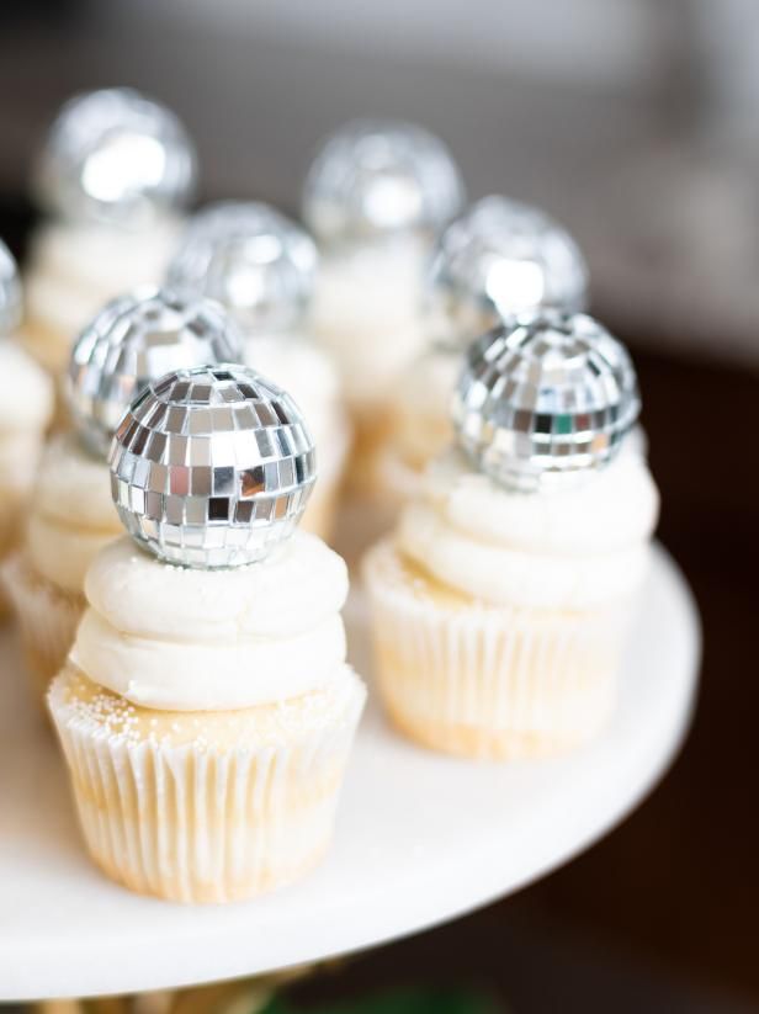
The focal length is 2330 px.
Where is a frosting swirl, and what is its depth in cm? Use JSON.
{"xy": [212, 628], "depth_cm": 50.0}
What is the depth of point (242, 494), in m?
0.487
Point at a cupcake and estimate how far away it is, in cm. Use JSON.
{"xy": [211, 651], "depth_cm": 50.1}
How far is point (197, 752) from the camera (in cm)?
50.3
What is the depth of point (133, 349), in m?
0.546
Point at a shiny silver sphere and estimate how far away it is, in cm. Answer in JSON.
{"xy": [211, 466], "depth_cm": 48.5}
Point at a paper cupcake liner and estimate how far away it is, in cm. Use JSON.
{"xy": [203, 803], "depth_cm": 51.6}
